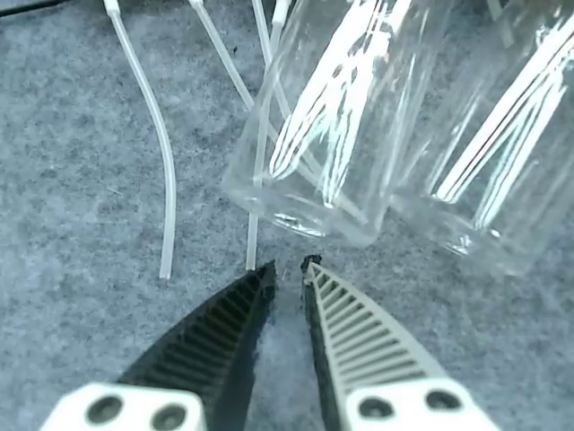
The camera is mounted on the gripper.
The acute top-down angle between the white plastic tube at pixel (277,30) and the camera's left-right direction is 79°.
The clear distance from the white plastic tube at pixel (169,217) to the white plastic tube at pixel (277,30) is 0.043 metres.
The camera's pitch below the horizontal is 84°.
